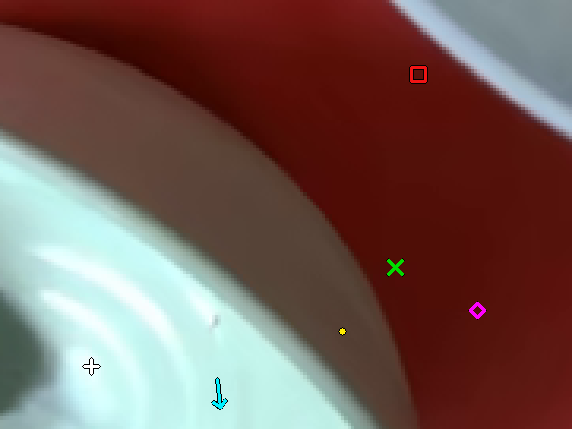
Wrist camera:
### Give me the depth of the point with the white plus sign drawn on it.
119 mm

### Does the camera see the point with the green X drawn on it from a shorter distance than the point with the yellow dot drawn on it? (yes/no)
No

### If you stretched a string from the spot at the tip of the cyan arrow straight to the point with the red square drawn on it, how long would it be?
47 mm

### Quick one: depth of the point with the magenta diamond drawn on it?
120 mm

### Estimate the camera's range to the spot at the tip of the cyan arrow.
118 mm

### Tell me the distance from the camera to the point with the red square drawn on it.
108 mm

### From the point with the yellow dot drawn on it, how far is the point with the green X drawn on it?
33 mm

